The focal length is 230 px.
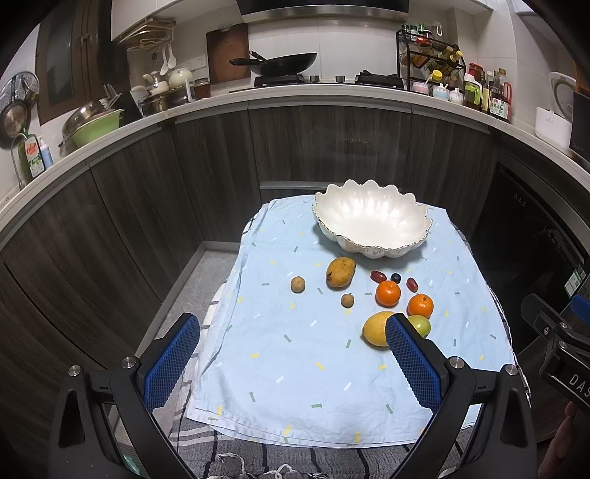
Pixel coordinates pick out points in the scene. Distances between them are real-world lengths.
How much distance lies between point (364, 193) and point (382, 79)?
0.590 meters

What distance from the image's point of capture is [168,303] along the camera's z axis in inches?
36.64

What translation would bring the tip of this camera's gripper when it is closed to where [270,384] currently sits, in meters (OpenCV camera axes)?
(-0.030, 0.155, 0.152)

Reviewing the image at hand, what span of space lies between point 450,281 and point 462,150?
60.6 centimetres

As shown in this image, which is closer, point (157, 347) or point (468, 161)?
point (157, 347)

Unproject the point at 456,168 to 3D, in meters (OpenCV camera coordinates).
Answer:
(0.656, -0.326, 0.685)

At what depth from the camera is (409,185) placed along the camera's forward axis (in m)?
0.791

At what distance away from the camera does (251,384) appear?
0.927 ft

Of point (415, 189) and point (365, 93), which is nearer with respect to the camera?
point (365, 93)

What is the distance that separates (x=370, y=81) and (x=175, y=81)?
3.611ft

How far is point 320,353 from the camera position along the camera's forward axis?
316 millimetres

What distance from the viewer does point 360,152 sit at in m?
0.754

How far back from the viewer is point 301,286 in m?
0.405

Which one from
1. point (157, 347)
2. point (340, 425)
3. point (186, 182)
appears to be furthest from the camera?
point (186, 182)

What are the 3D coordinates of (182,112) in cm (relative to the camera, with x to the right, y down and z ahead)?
(-44.2, -55.8, 71.7)

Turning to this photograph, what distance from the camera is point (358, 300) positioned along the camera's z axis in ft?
1.273

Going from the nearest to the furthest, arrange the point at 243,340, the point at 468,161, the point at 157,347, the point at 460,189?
1. the point at 157,347
2. the point at 243,340
3. the point at 468,161
4. the point at 460,189

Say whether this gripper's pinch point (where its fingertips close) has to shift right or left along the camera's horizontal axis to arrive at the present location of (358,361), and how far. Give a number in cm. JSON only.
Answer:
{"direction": "right", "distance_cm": 9.9}

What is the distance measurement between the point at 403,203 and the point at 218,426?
2.063 ft

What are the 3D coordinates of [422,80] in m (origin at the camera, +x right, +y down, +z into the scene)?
(0.622, -0.810, 0.712)

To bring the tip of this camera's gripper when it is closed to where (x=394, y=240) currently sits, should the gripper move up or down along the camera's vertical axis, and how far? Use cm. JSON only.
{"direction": "up", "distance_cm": 5.9}

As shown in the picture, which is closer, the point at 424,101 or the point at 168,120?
the point at 424,101

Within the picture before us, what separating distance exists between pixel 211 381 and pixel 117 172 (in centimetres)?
71.6

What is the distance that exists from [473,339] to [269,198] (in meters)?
0.884

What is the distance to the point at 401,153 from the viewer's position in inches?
28.26

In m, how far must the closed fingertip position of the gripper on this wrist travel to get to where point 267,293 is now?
0.290

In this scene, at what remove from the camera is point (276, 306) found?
39.0 cm
